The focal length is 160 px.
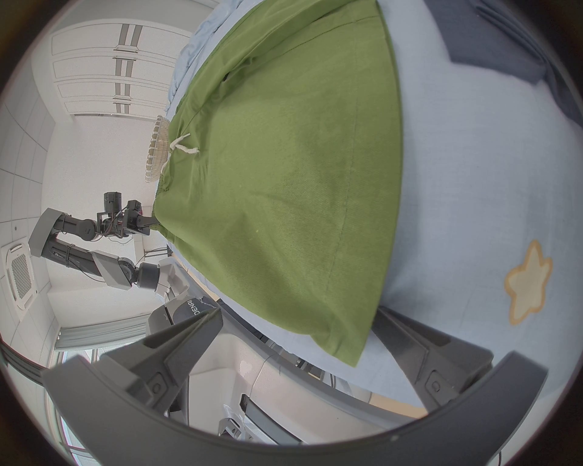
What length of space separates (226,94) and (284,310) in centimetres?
25.8

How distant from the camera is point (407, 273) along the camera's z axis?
6.3 centimetres

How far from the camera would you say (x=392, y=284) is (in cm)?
6.8

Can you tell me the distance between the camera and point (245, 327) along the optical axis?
0.19 metres

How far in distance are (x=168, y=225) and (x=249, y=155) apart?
173mm

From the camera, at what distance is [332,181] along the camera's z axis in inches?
3.24

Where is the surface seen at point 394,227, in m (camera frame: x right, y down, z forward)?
(0.048, -0.003, 0.064)

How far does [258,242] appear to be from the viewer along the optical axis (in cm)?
12.0

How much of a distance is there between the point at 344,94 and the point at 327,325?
0.14 metres

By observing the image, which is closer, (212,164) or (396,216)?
(396,216)

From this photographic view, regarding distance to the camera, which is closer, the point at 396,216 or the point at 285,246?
the point at 396,216

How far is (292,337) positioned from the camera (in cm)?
11.4

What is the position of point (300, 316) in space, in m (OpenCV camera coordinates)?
(0.006, 0.051, 0.090)

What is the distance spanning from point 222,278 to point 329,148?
0.13 metres

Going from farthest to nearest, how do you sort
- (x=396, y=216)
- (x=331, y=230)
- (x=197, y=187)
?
(x=197, y=187) > (x=331, y=230) > (x=396, y=216)

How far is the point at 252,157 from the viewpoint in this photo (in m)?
0.12

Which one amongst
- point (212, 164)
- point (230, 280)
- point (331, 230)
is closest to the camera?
point (331, 230)

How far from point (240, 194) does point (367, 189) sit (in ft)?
0.36

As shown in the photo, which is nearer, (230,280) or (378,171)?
(378,171)

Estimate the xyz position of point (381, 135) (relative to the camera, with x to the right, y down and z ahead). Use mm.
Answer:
(46, -49, 64)

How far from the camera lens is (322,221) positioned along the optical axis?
8.6cm

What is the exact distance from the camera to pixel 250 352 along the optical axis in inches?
6.11

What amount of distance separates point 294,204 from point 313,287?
5.1cm
